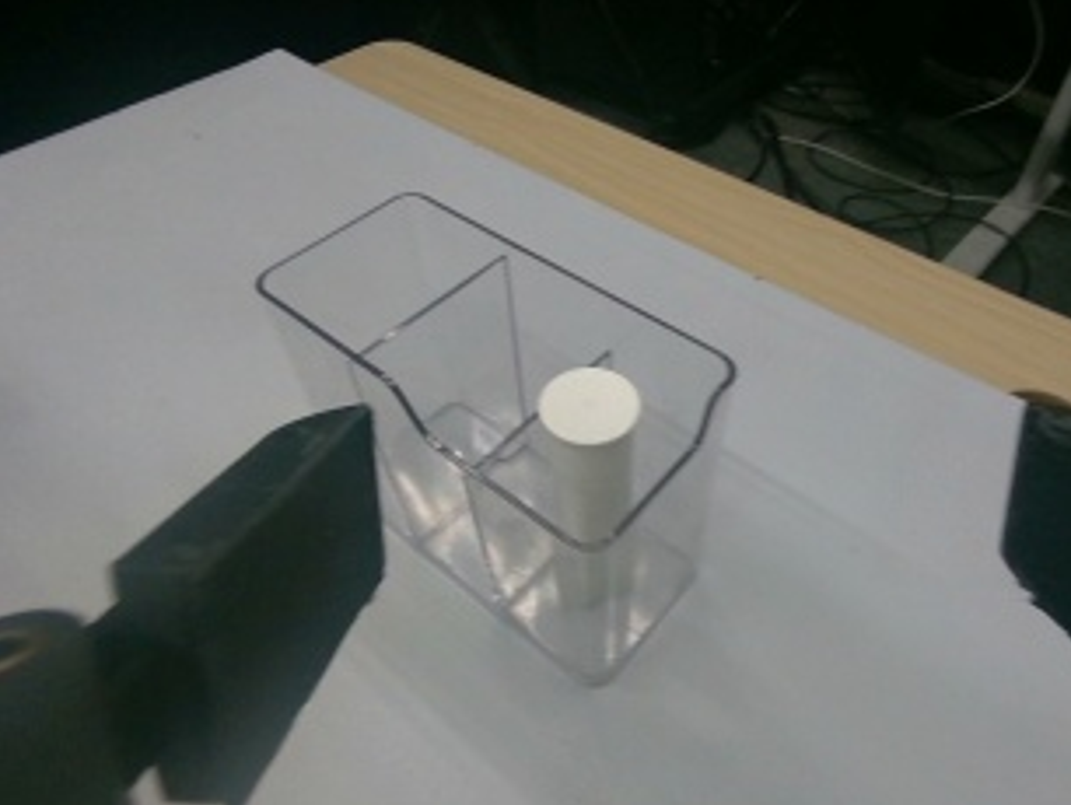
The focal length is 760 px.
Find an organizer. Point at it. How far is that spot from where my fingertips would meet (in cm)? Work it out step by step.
Where the fingertips would meet: at (681, 438), depth ≈ 11.2 cm
Organizer: at (435, 320), depth ≈ 22.0 cm
Ahead = object depth - fingertip depth = 22.0 - 11.2 = 10.8 cm
Right of the fingertips ≈ -6.2 cm
Down from the fingertips ≈ -2.8 cm
Total distance = sqrt(ahead^2 + right^2 + down^2) = sqrt(10.8^2 + (-6.2)^2 + (-2.8)^2) = 12.8 cm
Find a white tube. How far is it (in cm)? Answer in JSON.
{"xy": [589, 397], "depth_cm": 20.2}
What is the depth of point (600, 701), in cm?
23.6
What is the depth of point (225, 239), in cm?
39.2
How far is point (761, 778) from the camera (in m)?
0.221
